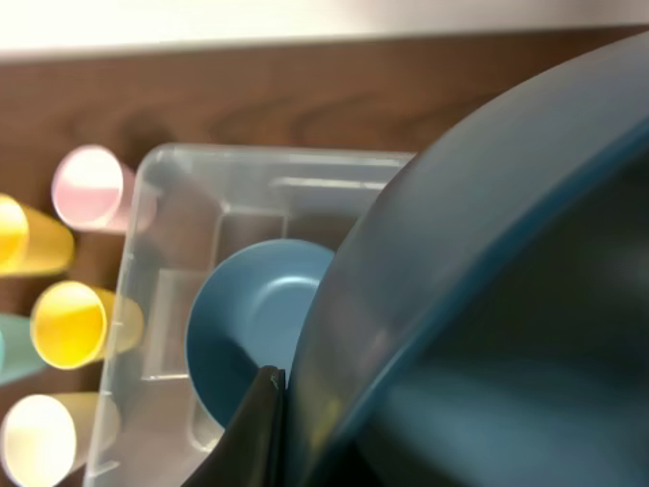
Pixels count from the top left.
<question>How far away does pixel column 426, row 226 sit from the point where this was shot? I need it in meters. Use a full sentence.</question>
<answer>Pixel column 426, row 226 lies at roughly 0.072 m from the camera.</answer>
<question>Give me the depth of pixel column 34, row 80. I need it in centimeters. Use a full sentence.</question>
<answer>Along the camera's viewing axis, pixel column 34, row 80 is 53.7 cm out.</answer>
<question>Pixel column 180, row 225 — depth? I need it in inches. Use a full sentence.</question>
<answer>Pixel column 180, row 225 has a depth from the camera of 14.8 in.</answer>
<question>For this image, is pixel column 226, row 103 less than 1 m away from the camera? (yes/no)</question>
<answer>yes</answer>
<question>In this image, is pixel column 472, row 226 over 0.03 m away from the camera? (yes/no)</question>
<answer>yes</answer>
